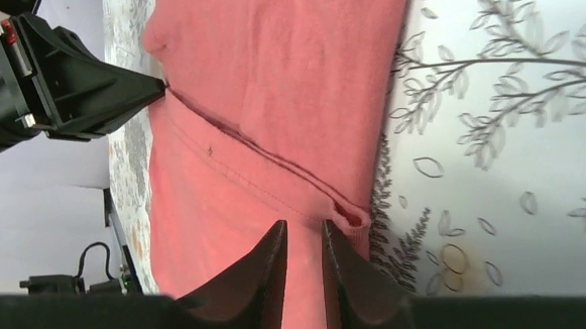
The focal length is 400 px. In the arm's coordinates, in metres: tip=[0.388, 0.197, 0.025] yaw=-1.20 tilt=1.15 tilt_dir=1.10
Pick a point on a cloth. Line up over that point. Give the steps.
Cloth: pixel (272, 28)
Spot straight below the gripper: (318, 225)
Error right in the picture ≈ -0.032 m
Error up in the picture ≈ 0.079 m
Picture right, in the arm's axes = (cos(yaw), sin(yaw)) = (cos(-1.20), sin(-1.20)) = (0.362, -0.932)
Picture up, in the arm's axes = (-sin(yaw), cos(yaw)) = (0.932, 0.362)
Move = error right * picture right + error up * picture up = -0.032 * (0.362, -0.932) + 0.079 * (0.932, 0.362) = (0.062, 0.058) m
Goal = tip + move = (0.388, 0.197) + (0.062, 0.058) = (0.450, 0.255) m
Distance to move = sqrt(0.062^2 + 0.058^2) = 0.085 m
Already lined up (within 0.02 m)? 0.085 >= 0.02, so no
